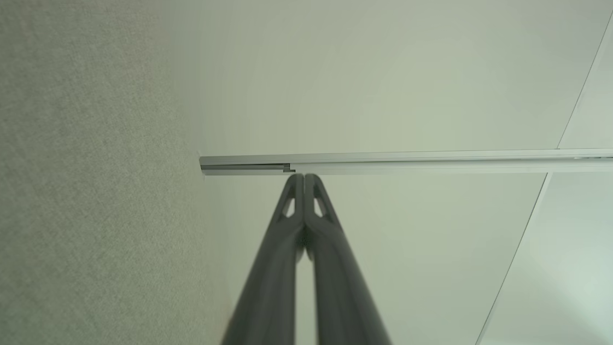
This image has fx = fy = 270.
Operator: Let me know whether pixel [299, 13] is farther from the camera than 900 mm.
1: Yes
2: No
Robot: 2
Operator: Work out how far pixel [249, 72] is from the camera's viewpoint.
1: 319 mm
2: 577 mm
Robot: 2
Operator: camera to pixel [164, 80] distance pls
1: 165 mm
2: 295 mm
Robot: 2
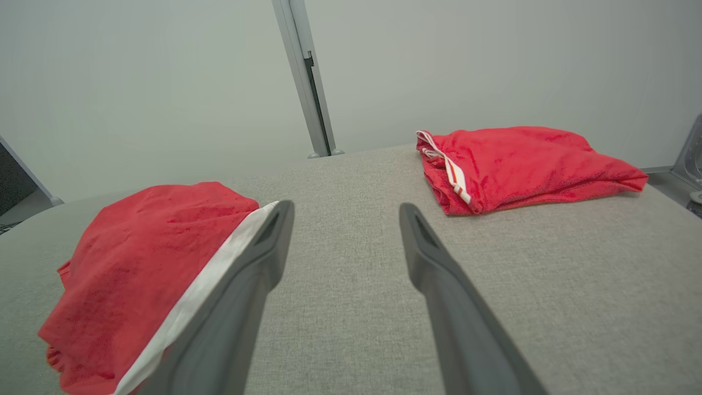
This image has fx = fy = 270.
Operator: Let me know whether pixel [521, 117] is farther from the camera than 300 mm.
1: Yes
2: No
Robot: 1
Operator: Work out how far pixel [454, 272] is from the camera's viewpoint.
1: 162 mm
2: 343 mm
3: 76 mm
4: 36 mm
Robot: 3
Operator: camera to pixel [306, 117] distance pls
1: 1434 mm
2: 714 mm
3: 356 mm
Robot: 2
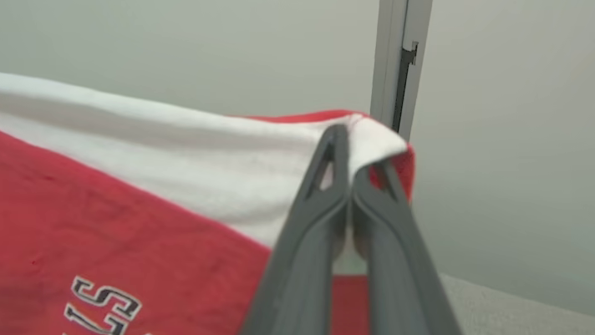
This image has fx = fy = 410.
Operator: Let me know whether pixel [532, 64] is farther from the camera than 210 mm.
1: No
2: Yes
Robot: 2
Operator: Work out how far pixel [226, 72] is from the camera's viewpoint.
1: 149 mm
2: 315 mm
3: 666 mm
Robot: 3
Operator: camera to pixel [526, 280] distance pls
1: 978 mm
2: 428 mm
3: 647 mm
4: 284 mm
Robot: 3
